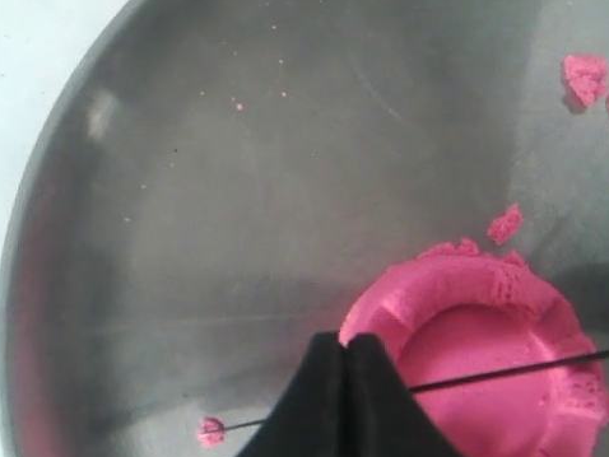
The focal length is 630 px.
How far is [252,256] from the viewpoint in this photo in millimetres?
180

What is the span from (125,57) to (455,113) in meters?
0.096

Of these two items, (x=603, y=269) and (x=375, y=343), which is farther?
(x=603, y=269)

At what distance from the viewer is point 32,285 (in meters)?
0.167

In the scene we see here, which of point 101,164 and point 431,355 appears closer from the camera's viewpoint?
point 431,355

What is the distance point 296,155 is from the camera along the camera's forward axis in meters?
0.183

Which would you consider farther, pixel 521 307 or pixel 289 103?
pixel 289 103

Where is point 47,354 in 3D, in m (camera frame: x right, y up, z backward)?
(-0.066, -0.032, -0.168)

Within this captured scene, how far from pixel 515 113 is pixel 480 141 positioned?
14 mm

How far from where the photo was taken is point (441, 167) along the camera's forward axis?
184mm

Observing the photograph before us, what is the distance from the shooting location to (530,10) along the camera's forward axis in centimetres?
18.9

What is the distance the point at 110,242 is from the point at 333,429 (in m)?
0.111

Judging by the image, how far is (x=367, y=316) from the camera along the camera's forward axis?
0.152 meters

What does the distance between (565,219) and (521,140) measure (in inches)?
1.06

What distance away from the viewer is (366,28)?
187 mm

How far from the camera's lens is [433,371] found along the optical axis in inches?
5.96

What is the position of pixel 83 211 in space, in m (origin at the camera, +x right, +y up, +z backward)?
(-0.059, 0.005, -0.173)

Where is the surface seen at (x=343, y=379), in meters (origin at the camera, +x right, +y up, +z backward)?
(0.006, -0.023, -0.096)

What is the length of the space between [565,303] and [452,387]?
0.113 feet

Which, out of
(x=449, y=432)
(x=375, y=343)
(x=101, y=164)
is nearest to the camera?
(x=375, y=343)

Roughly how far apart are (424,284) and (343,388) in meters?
0.062

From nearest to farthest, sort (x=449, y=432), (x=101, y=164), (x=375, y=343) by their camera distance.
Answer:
(x=375, y=343)
(x=449, y=432)
(x=101, y=164)

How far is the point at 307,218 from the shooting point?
0.182m
